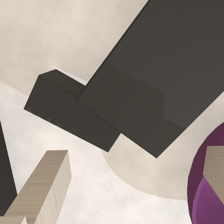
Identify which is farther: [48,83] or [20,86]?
[20,86]

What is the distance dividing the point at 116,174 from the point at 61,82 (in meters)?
0.12

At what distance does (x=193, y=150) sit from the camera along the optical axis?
0.20m

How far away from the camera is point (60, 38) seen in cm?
16.7

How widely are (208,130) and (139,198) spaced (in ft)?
0.38

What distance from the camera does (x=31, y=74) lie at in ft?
0.58

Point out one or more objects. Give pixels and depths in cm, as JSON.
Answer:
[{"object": "box", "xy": [173, 66], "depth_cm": 7.7}]

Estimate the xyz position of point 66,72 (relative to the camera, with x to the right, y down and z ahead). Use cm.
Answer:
(-4.3, -3.8, 17.7)

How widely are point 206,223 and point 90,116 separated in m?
0.16

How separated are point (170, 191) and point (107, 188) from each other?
7.5 centimetres

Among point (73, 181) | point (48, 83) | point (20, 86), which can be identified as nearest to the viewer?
point (48, 83)

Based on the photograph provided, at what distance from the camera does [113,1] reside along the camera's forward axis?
0.514 feet

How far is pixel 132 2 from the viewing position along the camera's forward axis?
0.16 meters

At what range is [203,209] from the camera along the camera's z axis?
190 mm

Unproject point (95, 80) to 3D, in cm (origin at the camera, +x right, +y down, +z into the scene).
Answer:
(-0.7, -1.4, 8.0)

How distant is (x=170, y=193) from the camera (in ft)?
0.73

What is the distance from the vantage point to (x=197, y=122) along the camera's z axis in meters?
0.19

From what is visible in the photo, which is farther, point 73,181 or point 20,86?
point 73,181
